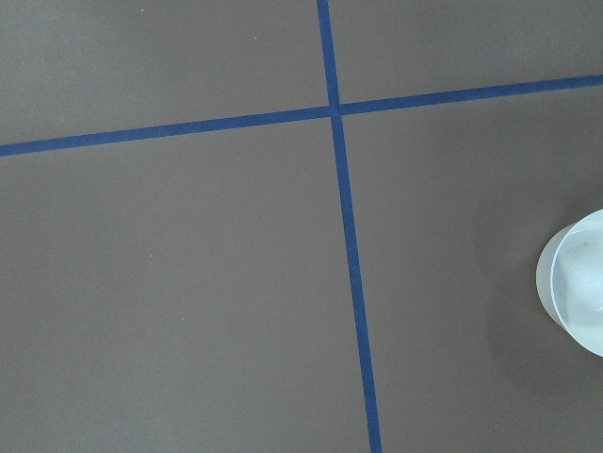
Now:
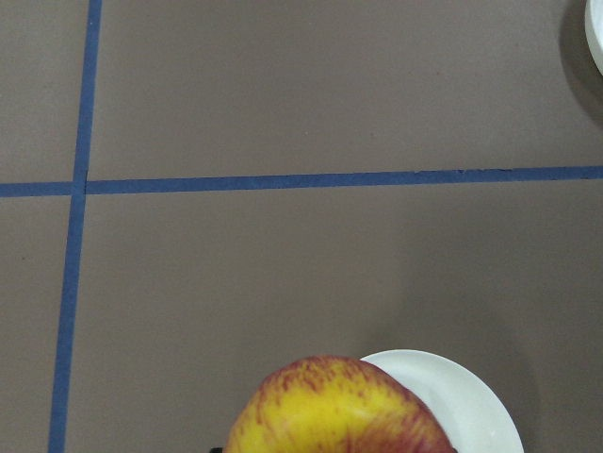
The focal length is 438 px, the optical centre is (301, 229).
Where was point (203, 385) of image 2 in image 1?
[459, 249]
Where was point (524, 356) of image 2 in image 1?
out of view
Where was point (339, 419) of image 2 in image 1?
out of view
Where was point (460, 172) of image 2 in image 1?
out of view
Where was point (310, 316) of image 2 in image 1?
[530, 195]
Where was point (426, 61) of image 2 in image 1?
out of view
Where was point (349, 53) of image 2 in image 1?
out of view
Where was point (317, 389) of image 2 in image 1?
out of view
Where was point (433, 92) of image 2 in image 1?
out of view
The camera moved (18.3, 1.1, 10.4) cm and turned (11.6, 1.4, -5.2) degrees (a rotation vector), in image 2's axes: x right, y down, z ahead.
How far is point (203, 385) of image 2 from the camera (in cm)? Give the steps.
Same point in image 1: (459, 249)
Lens distortion: small
Corrected for the turn = (459, 249) rotated by (-11.6, -1.4, 5.2) degrees = (445, 354)
Shift in x = 445 − 203 = 242 px
Pixels from centre = 445 − 301 = 144 px
Depth = (focal length × move right − pixels from centre × move ahead) ÷ shift = (438 × 18.3 − 144 × 10.4) ÷ 242 = (8015.4 − 1497.6) ÷ 242 = 6517.8 ÷ 242 = 26.9 cm
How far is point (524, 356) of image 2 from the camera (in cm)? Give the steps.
Same point in image 1: out of view, so can't triangulate
Depth ≈ 27.8 cm
